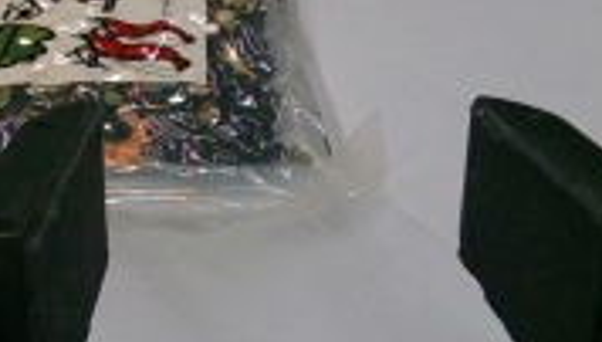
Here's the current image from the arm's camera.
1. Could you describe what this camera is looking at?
A clear plastic packet with a dark, mixed filling and a printed label lies on a plain, pale surface, partly out of view at the upper left. Two black gripper fingers reach in from the left and right sides. The space between the fingers is mostly empty apart from a corner of the packet.
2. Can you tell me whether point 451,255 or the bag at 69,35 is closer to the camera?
point 451,255
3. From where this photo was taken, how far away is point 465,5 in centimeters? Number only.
30.5
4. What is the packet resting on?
It is resting on a plain, pale surface.
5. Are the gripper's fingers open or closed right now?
Open
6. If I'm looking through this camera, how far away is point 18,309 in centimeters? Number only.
6.9
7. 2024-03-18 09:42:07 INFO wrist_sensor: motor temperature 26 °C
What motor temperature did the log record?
26 °C
